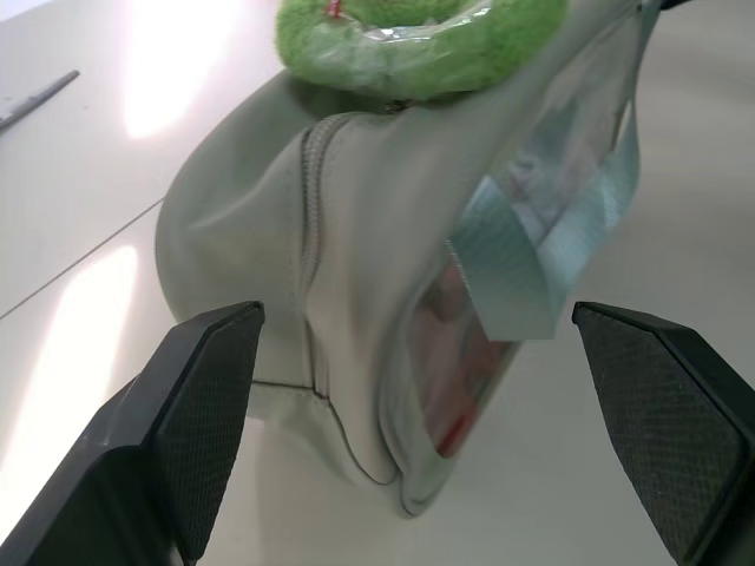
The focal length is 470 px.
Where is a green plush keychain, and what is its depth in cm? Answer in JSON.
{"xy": [402, 50], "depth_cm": 11.0}
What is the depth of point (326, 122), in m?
0.107
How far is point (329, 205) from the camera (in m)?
0.107
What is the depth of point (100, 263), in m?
0.296
